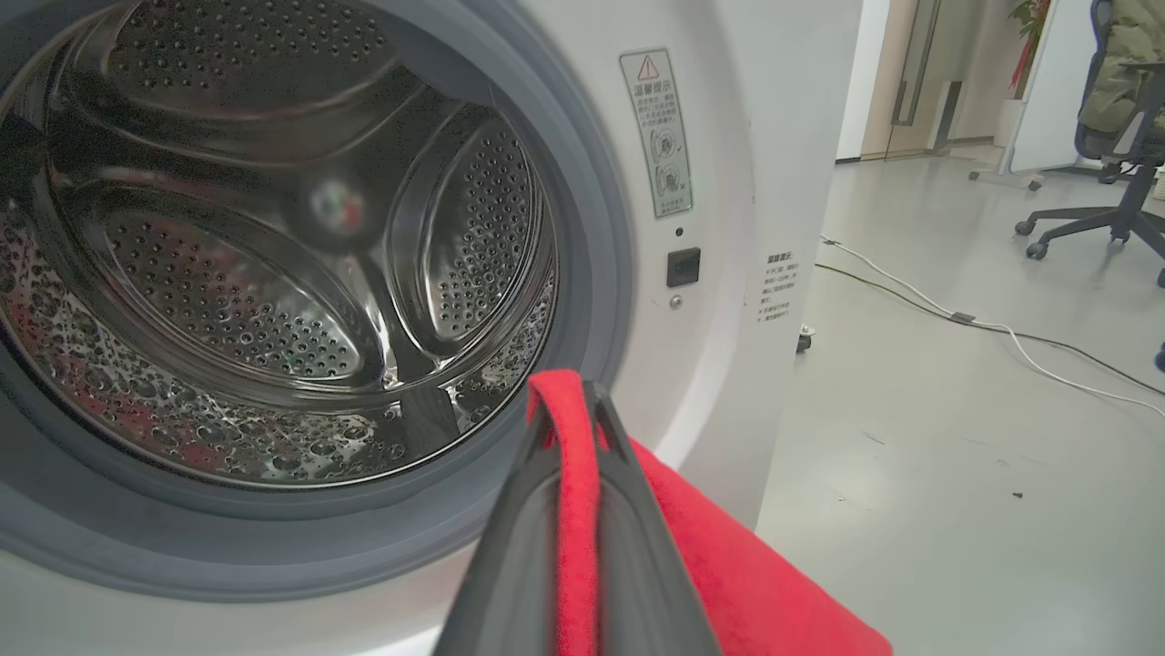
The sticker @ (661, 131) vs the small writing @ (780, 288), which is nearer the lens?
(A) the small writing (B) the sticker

(B)

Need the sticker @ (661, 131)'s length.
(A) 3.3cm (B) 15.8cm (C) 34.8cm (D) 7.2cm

(D)

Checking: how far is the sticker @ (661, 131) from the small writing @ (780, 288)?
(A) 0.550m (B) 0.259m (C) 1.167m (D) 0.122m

(D)

